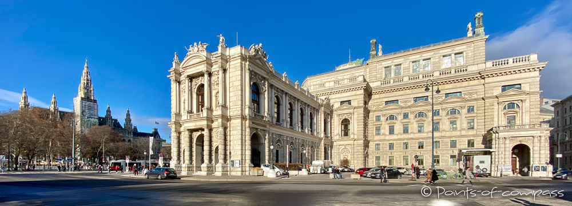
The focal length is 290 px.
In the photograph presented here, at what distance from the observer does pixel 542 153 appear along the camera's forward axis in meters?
39.6

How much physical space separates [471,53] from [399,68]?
12.4m

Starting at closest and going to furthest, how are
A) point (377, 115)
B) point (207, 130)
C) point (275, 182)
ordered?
1. point (275, 182)
2. point (207, 130)
3. point (377, 115)

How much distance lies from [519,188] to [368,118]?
132 feet

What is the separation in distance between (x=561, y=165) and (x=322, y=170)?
216 ft

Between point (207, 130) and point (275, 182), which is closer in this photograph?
point (275, 182)

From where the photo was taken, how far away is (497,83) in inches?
1859

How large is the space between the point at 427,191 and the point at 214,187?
13.3m

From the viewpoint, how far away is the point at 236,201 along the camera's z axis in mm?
12547

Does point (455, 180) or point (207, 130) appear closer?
point (455, 180)

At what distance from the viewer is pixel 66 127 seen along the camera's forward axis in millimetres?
68062

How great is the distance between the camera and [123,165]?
59.8 meters

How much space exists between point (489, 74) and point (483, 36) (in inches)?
289

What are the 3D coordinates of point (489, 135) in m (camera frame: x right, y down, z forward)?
(31.70, 5.11, 45.59)

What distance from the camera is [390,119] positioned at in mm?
56906

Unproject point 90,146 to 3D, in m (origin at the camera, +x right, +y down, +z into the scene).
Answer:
(-49.93, 11.15, 74.75)

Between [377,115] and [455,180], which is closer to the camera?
[455,180]

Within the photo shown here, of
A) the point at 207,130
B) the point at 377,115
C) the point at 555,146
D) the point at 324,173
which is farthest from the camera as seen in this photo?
the point at 555,146

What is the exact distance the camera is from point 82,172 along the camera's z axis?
180 feet

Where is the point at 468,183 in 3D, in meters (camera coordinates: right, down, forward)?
(14.85, 6.58, 23.83)

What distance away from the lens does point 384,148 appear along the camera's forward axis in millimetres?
57062

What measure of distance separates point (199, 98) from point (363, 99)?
3089 cm

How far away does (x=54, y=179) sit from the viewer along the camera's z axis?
29.4 meters
